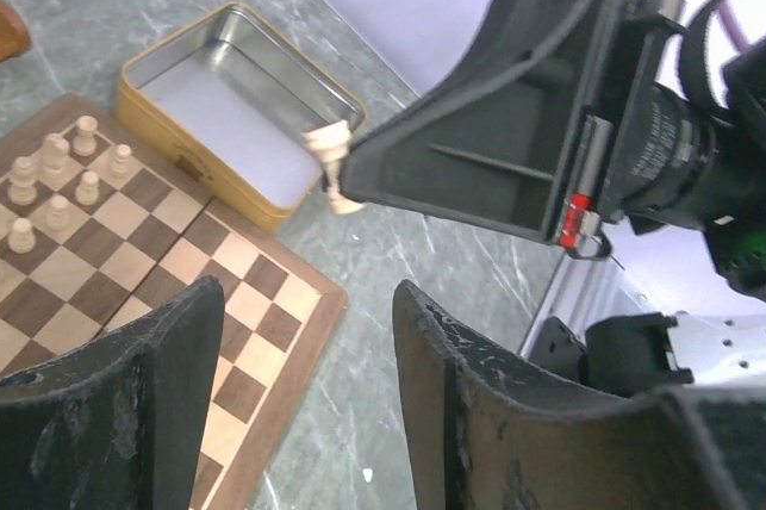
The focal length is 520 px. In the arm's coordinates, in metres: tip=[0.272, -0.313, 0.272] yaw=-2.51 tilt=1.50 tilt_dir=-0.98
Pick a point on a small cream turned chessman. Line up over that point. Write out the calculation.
Small cream turned chessman: pixel (327, 140)
Where the gripper would land: (147, 441)
Offset right in the image ≈ 0.002 m
Offset up in the image ≈ 0.053 m
Image right, in the arm's axes = (cos(yaw), sin(yaw)) = (cos(-2.51), sin(-2.51)) = (-0.807, -0.590)
Image up, in the arm's axes = (-sin(yaw), cos(yaw)) = (0.590, -0.807)
Move = offset right × image right + offset up × image up = 0.002 × (-0.807, -0.590) + 0.053 × (0.590, -0.807) = (0.030, -0.044) m
New position = tip + move = (0.272, -0.313) + (0.030, -0.044) = (0.302, -0.357) m
Distance to move = √(0.030² + (-0.044)²) = 0.053 m
Lined up to begin with (within 0.02 m)? 0.053 ≥ 0.02, so no
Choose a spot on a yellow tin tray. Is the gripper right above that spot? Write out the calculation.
Yellow tin tray: pixel (225, 93)
Where the gripper would land: (147, 441)
Offset right in the image ≈ 0.014 m
Offset up in the image ≈ 0.342 m
Image right, in the arm's axes = (cos(yaw), sin(yaw)) = (cos(-2.51), sin(-2.51)) = (-0.807, -0.590)
Image up, in the arm's axes = (-sin(yaw), cos(yaw)) = (0.590, -0.807)
Move = offset right × image right + offset up × image up = 0.014 × (-0.807, -0.590) + 0.342 × (0.590, -0.807) = (0.190, -0.284) m
New position = tip + move = (0.272, -0.313) + (0.190, -0.284) = (0.462, -0.597) m
Distance to move = √(0.190² + (-0.284)²) = 0.342 m
Lined up (within 0.02 m)? 0.342 ≥ 0.02, so no
